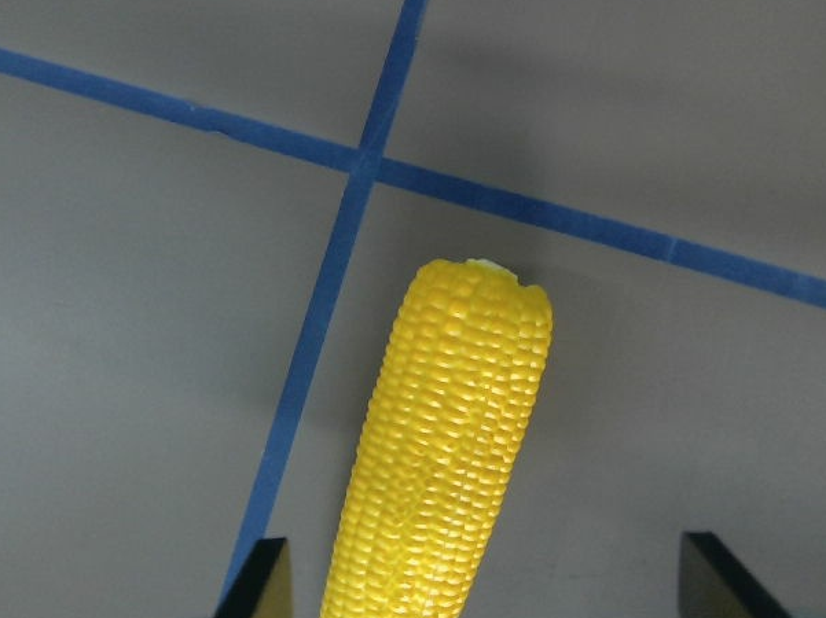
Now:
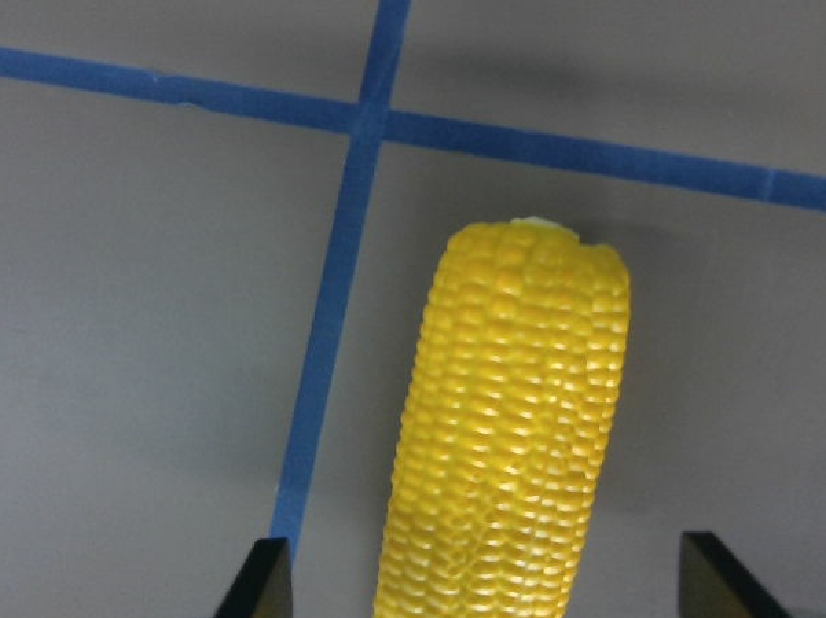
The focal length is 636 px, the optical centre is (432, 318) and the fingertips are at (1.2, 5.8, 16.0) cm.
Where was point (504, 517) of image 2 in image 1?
[438, 483]
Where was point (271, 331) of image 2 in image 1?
[270, 324]
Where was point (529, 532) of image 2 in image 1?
[456, 496]
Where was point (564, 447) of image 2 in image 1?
[487, 435]
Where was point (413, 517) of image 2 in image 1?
[370, 479]
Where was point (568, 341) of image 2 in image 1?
[497, 357]
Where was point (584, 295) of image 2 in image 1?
[513, 324]
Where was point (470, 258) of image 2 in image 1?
[432, 287]
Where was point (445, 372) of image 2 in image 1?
[405, 372]
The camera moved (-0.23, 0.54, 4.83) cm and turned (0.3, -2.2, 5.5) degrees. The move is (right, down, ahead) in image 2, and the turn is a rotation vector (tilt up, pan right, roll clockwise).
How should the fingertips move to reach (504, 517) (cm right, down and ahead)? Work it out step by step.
Match in image 1: (438, 483)
Lens distortion: small
Corrected for the turn = (438, 483) rotated by (-0.3, 2.2, -5.5) degrees = (478, 484)
Parallax in y = 484 - 517 = -33 px
Pixels from centre = 484 - 318 = 166 px
Depth = (focal length * move down - pixels from centre * move ahead) / parallax = (636 * 0.54 - 166 * 4.83) / (-33) = (343.44 - 801.78) / (-33) = -458.34 / (-33) = 13.9 cm
Right of the camera = (x - centre x) * depth / focal length = (504 - 432) * 13.9 / 636 = 1.6 cm
Down from the camera = (y - centre y) * depth / focal length = (517 - 318) * 13.9 / 636 = 4.3 cm
Offset = (right, down, depth) - fingertips = (1.6, 4.3, 13.9) - (1.2, 5.8, 16.0) = (0.4, -1.5, -2.1) cm
Between the fingers? maybe
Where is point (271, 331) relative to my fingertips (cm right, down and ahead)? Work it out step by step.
Match in image 1: (270, 324)
Lens distortion: small
Corrected for the turn = (270, 324) rotated by (-0.3, 2.2, -5.5) degrees = (297, 341)
Parallax in x = 297 - 271 = 26 px
Pixels from centre = 297 - 432 = -135 px
Depth = (focal length * move right - pixels from centre * move ahead) / parallax = (636 * (-0.23) - (-135) * 4.83) / 26 = (-146.28 - (-652.05)) / 26 = 505.77 / 26 = 19.5 cm
Right of the camera = (x - centre x) * depth / focal length = (271 - 432) * 19.5 / 636 = -4.9 cm
Down from the camera = (y - centre y) * depth / focal length = (331 - 318) * 19.5 / 636 = 0.4 cm
Offset = (right, down, depth) - fingertips = (-4.9, 0.4, 19.5) - (1.2, 5.8, 16.0) = (-6.1, -5.4, 3.5) cm
Between the fingers? no
